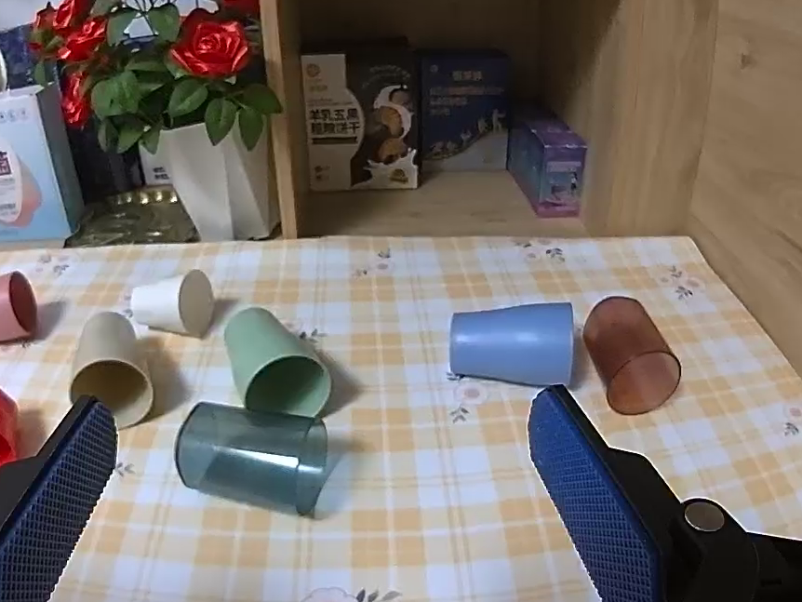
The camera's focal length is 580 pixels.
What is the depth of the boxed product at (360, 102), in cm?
91.1
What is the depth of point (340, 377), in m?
0.505
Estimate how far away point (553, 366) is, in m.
0.437
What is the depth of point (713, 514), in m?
0.068
